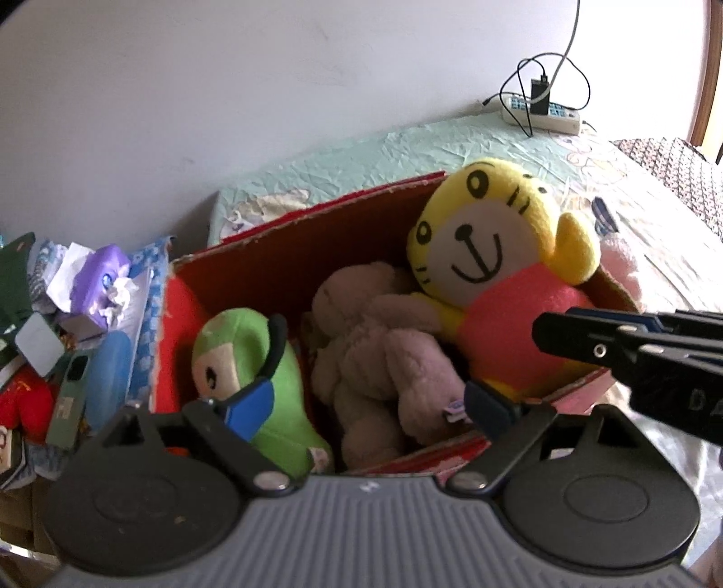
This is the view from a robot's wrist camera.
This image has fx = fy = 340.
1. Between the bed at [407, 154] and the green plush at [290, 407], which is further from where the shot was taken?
the bed
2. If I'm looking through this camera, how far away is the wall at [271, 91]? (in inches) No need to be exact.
I'd say 19 inches.
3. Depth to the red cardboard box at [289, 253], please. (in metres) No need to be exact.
I'd estimate 0.26 metres.
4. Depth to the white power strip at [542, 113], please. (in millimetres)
The white power strip at [542, 113] sits about 509 millimetres away.
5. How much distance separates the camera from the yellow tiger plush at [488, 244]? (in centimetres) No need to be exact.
About 19 centimetres.
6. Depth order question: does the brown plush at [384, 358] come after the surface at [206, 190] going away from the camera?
No
